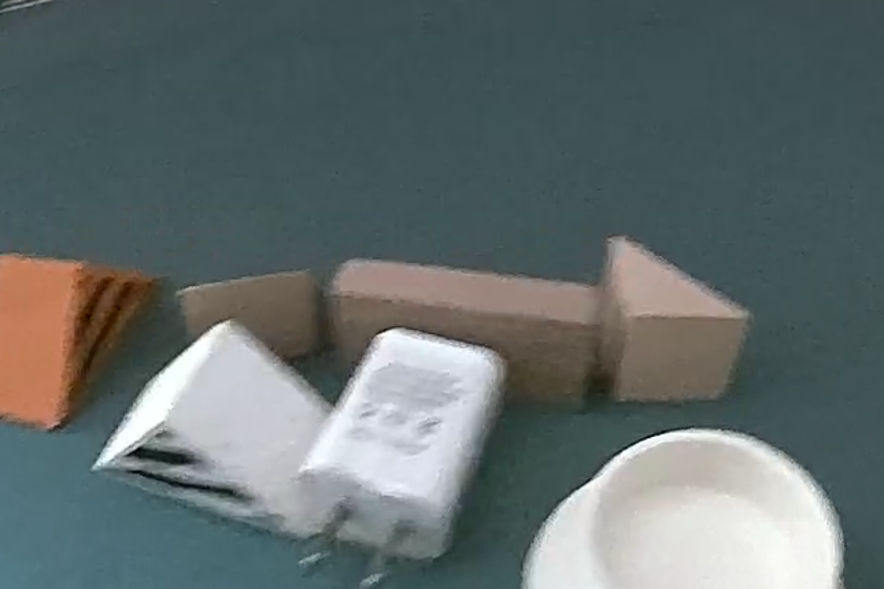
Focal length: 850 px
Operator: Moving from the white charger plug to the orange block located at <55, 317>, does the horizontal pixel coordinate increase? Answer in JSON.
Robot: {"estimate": "no"}
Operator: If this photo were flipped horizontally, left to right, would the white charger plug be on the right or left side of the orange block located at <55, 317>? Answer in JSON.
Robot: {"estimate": "left"}
